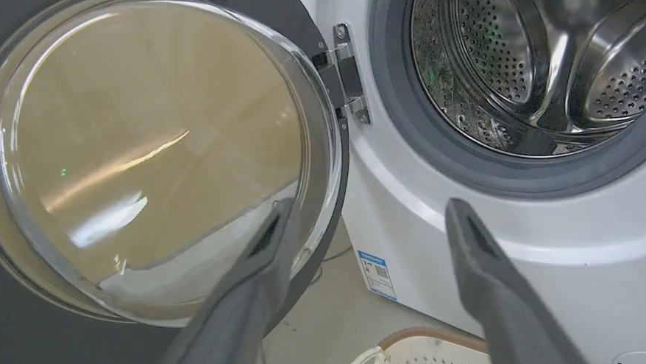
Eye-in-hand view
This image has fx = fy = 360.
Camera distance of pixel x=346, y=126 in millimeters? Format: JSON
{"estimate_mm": 498}
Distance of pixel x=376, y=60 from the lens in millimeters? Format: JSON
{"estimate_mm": 463}
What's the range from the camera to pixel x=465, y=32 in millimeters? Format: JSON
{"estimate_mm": 739}
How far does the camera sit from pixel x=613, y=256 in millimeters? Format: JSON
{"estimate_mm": 347}
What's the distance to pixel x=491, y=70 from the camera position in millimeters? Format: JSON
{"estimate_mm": 730}
